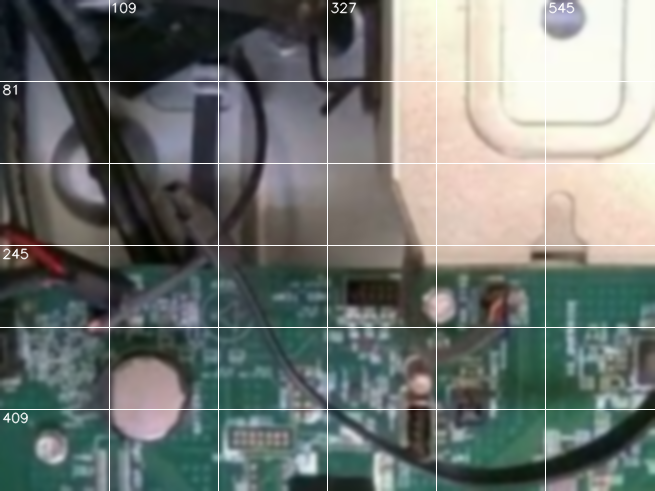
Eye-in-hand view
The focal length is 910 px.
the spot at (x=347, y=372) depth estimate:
0.22 m.
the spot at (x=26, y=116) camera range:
0.23 m.
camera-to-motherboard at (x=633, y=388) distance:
0.22 m.
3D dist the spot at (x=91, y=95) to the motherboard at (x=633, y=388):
0.15 m.
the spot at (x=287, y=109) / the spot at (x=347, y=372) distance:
0.07 m.
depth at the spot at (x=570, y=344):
0.22 m.
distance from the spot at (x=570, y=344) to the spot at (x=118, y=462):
0.11 m.
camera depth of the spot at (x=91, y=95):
0.22 m.
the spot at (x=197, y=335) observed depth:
0.22 m.
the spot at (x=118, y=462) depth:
0.22 m.
